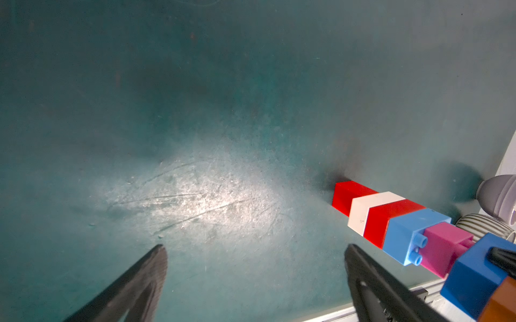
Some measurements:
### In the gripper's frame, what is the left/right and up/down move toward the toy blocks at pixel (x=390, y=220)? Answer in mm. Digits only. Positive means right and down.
(123, 34)

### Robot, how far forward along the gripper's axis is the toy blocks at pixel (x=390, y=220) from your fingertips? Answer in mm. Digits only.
60

